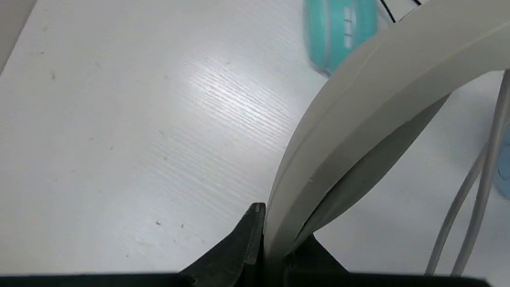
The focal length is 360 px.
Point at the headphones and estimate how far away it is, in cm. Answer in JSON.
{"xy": [341, 0], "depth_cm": 27.8}
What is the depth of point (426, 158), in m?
0.363
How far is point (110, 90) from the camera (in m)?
0.364
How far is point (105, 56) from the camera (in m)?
0.361
